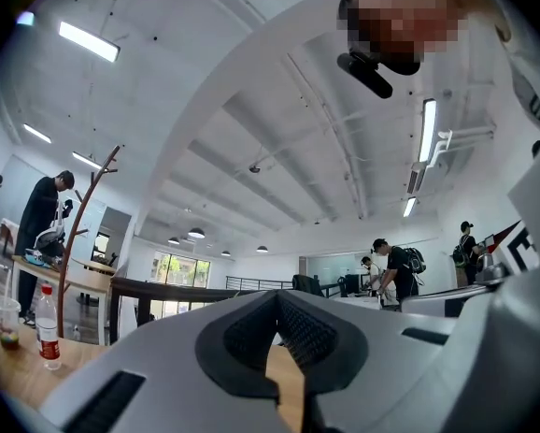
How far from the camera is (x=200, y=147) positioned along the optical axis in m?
2.971

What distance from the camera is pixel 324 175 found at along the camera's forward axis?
343.9 centimetres

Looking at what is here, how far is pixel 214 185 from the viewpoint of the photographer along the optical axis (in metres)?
4.201

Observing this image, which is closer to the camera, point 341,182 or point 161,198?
point 341,182

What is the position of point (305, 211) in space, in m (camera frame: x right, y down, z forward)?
(1.394, -0.193, 5.520)

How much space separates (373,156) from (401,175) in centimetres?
115.5

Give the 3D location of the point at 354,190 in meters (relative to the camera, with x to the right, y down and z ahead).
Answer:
(2.282, -0.730, 3.449)

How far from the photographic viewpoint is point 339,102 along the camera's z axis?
1680 millimetres

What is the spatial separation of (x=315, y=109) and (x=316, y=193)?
8.729ft

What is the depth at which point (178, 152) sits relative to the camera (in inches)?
47.62

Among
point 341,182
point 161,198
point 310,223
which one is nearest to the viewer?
point 341,182

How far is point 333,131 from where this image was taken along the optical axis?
2031mm

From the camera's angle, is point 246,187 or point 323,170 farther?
point 246,187

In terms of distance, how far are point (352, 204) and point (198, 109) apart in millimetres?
4998

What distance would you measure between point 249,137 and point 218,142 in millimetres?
734

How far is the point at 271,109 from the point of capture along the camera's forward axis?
2098mm

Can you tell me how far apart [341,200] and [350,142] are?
247.4cm

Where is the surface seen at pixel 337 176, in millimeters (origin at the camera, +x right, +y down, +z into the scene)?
(1748, -1060, 3388)

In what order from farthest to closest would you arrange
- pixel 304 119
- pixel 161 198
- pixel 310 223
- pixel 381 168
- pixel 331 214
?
pixel 310 223 → pixel 331 214 → pixel 161 198 → pixel 381 168 → pixel 304 119

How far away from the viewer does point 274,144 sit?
2.760 meters

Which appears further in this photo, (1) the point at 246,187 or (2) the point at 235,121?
(1) the point at 246,187

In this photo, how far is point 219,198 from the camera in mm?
4784

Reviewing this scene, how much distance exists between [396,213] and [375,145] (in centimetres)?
349.3
